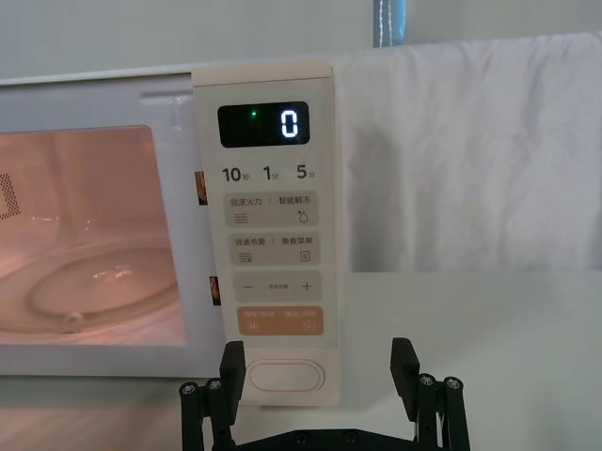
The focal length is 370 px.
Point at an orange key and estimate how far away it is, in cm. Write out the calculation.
Position in the image: (272, 321)
Endpoints: (238, 321), (323, 320)
Size in pixels = sqrt((323 - 238)^2 + (321 - 320)^2) = 85 px
Physical size ≈ 5.9 cm
Depth = focal length * physical size / size in pixels = 370 * 5.9 / 85 = 25.7 cm
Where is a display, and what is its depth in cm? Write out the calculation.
Position in the image: (264, 125)
Endpoints: (219, 127), (309, 122)
Size in pixels = sqrt((309 - 219)^2 + (127 - 122)^2) = 90 px
Physical size ≈ 5.3 cm
Depth = focal length * physical size / size in pixels = 370 * 5.3 / 90 = 21.8 cm
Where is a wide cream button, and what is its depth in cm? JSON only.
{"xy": [285, 375], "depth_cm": 27.0}
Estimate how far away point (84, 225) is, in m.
0.556
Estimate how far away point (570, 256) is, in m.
0.571
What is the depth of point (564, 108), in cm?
50.8
